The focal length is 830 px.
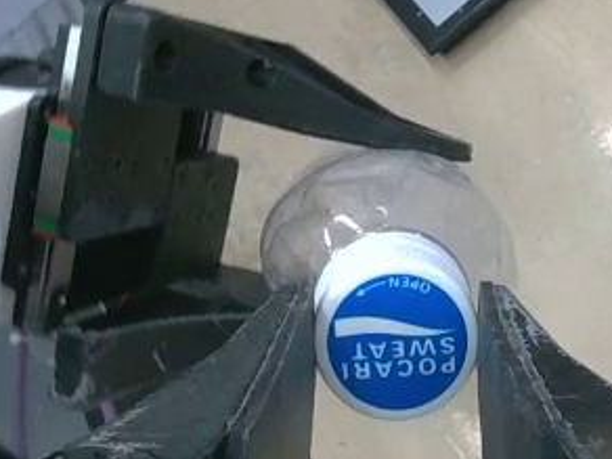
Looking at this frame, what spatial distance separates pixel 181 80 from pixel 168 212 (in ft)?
0.19

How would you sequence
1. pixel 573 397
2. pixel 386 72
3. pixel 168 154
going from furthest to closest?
pixel 386 72
pixel 168 154
pixel 573 397

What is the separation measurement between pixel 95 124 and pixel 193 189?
6.2 cm

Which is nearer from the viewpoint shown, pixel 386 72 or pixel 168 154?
pixel 168 154

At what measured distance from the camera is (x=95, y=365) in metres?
0.21

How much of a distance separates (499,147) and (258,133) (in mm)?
182

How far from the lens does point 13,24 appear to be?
2.496 feet

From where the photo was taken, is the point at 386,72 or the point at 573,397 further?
the point at 386,72

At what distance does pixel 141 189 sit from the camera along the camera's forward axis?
236 millimetres

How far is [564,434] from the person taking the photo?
0.261 ft

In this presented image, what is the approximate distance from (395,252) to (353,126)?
10.5 cm

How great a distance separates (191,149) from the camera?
0.869 ft

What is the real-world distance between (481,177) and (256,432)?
426 millimetres

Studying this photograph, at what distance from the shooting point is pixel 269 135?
1.923ft

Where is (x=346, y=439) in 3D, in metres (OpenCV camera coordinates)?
(0.004, 0.020, 0.082)

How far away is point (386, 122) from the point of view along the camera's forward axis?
24.6 cm

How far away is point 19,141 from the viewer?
20.7cm

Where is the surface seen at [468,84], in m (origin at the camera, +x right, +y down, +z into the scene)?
(0.104, -0.092, 0.515)

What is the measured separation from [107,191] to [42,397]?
0.43 metres

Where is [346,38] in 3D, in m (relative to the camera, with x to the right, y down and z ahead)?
(0.029, -0.134, 0.579)

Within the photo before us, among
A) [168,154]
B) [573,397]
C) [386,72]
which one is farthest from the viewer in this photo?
[386,72]

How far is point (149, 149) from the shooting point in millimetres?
234

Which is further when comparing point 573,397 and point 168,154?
point 168,154
